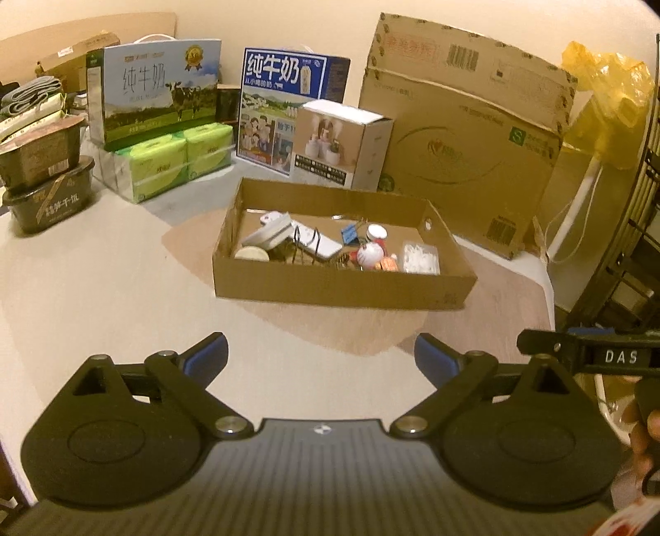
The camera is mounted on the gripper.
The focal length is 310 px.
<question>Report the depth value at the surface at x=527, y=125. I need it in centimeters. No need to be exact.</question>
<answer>41</answer>
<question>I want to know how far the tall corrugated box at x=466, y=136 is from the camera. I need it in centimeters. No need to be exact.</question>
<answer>49</answer>
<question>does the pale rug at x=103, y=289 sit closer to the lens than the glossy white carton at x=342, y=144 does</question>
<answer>Yes</answer>
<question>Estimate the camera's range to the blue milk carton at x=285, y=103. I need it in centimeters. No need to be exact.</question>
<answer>59</answer>
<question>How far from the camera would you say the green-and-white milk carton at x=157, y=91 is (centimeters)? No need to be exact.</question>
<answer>47</answer>
